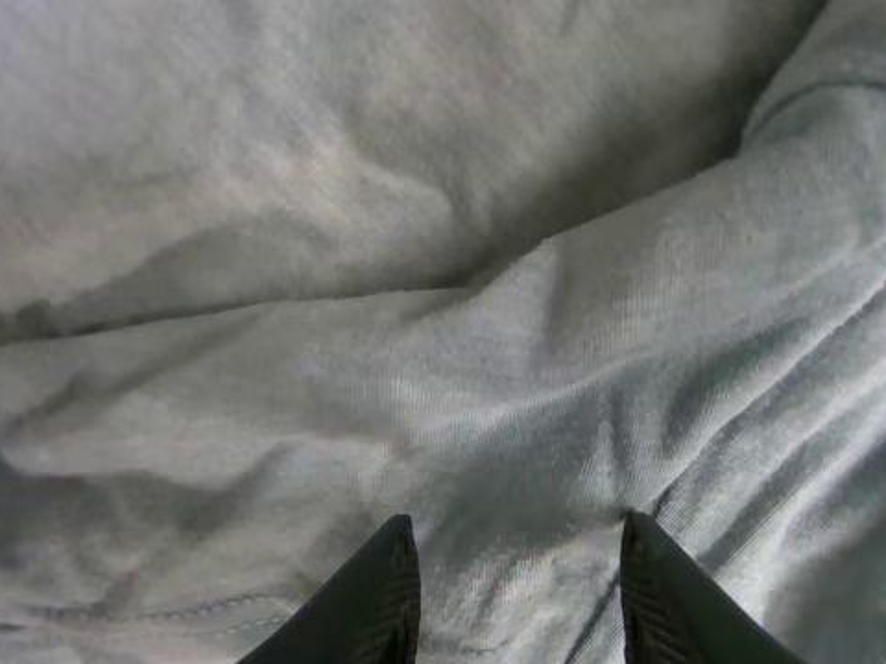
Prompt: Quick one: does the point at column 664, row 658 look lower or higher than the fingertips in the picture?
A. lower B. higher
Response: A

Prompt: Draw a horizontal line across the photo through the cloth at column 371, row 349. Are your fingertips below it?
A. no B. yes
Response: B

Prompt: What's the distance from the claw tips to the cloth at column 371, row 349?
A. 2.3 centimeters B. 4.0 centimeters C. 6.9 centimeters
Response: B

